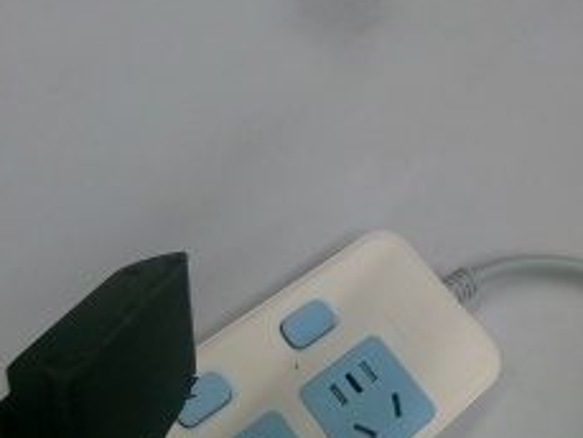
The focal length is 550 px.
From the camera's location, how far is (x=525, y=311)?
0.739 ft

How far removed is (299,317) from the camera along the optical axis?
0.19m

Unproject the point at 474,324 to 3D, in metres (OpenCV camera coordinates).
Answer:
(0.066, 0.038, 0.192)

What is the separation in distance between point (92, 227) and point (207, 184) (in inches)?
1.95

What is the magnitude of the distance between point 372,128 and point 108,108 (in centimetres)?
12.2

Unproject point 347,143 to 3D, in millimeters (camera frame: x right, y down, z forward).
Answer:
(27, -35, 261)

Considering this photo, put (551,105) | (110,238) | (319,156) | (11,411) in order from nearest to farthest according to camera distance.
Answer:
(11,411) → (110,238) → (319,156) → (551,105)

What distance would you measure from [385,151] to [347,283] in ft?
0.29

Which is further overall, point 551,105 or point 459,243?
point 551,105

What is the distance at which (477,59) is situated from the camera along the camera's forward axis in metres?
0.29

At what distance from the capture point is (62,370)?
0.07 meters

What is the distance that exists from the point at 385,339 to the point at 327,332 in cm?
2.1

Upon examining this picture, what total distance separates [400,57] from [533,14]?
0.304 ft

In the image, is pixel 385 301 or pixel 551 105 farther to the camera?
pixel 551 105

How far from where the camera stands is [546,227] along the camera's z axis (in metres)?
0.24

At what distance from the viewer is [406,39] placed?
295 millimetres

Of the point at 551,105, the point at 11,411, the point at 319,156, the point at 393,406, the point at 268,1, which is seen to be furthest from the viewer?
the point at 268,1

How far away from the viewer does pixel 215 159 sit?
0.829 ft

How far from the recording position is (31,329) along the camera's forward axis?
0.21m

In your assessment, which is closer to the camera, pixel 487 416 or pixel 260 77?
pixel 487 416

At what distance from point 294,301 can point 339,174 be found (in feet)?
0.27

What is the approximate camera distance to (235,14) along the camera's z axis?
0.29 meters

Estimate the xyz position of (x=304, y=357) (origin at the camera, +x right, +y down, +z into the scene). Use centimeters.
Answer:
(0.5, 4.6, 18.3)
